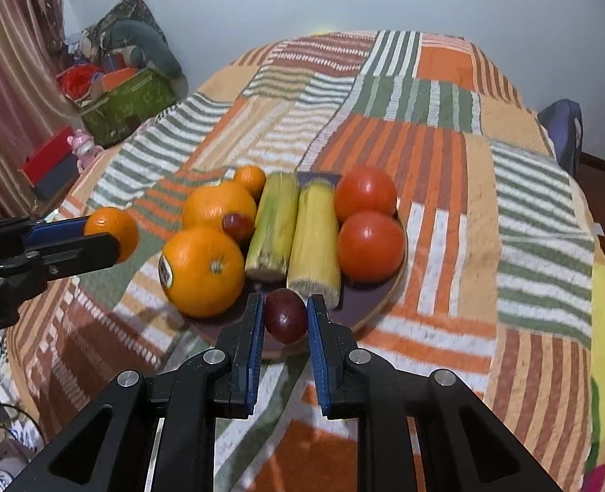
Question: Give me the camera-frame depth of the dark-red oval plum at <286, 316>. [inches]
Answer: 4.4

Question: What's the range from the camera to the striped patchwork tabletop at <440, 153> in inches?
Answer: 11.2

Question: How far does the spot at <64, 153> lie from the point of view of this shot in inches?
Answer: 28.8

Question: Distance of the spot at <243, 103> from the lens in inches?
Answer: 17.3

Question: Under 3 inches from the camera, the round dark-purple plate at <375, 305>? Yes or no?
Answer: No.

